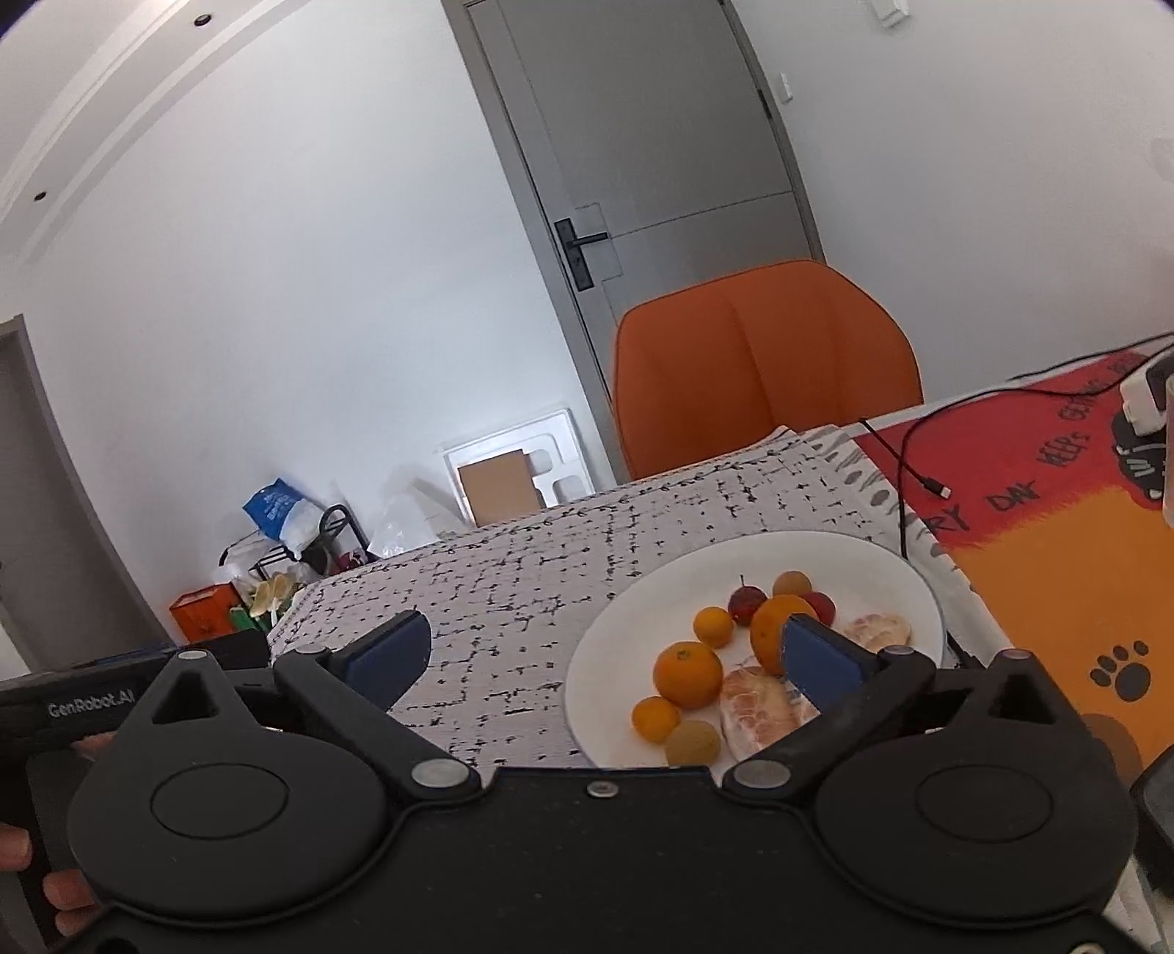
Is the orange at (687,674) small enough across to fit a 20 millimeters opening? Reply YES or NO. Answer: NO
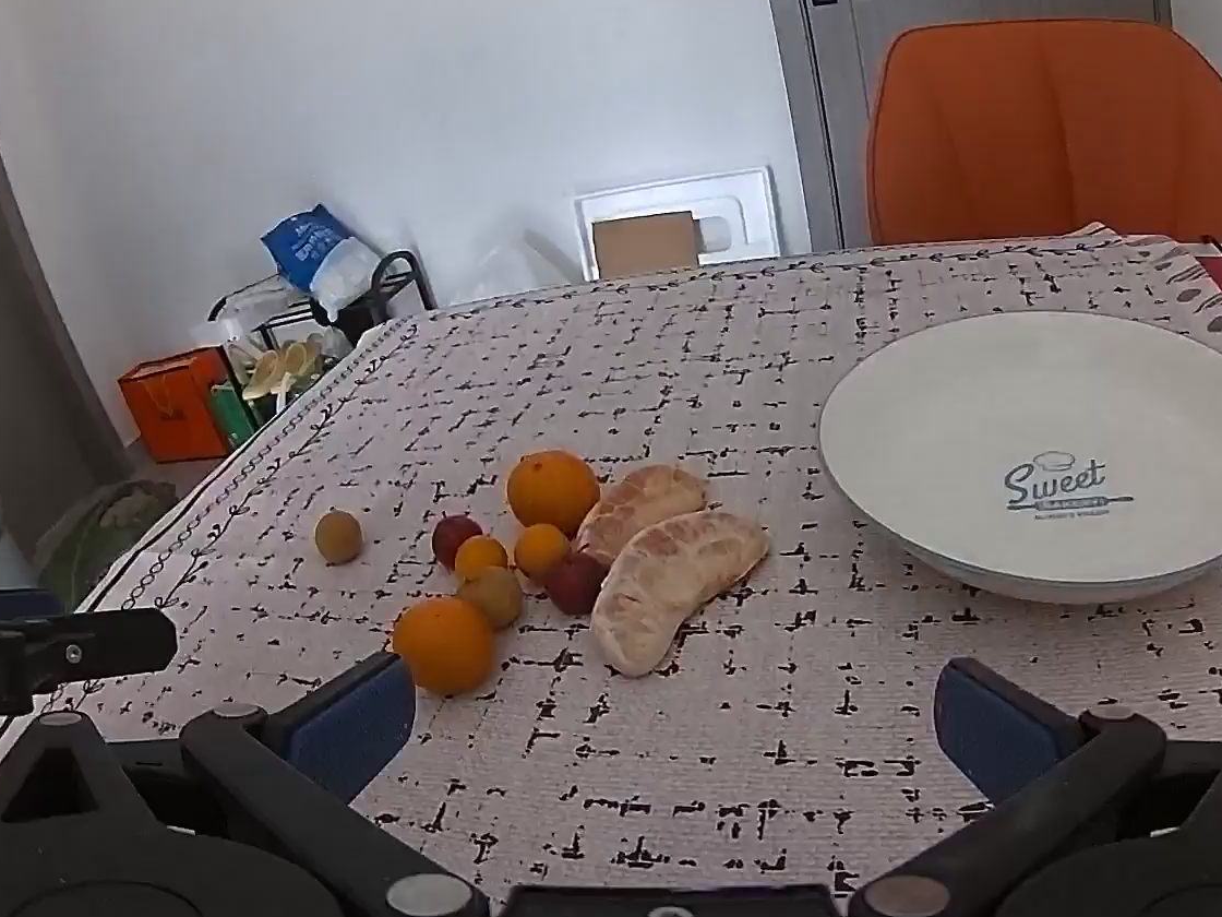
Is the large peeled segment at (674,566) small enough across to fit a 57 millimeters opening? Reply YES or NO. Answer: YES
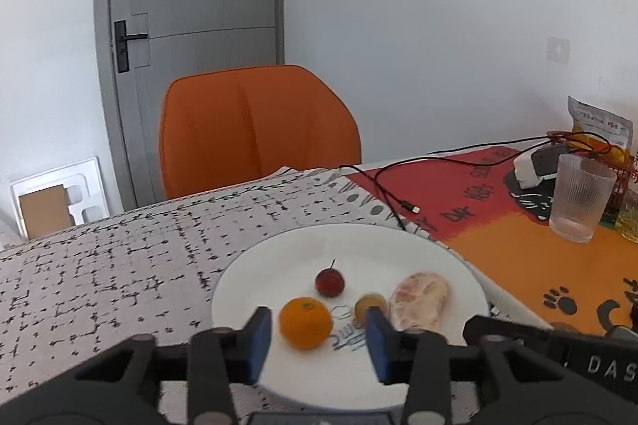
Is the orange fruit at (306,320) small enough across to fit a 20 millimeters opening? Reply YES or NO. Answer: NO
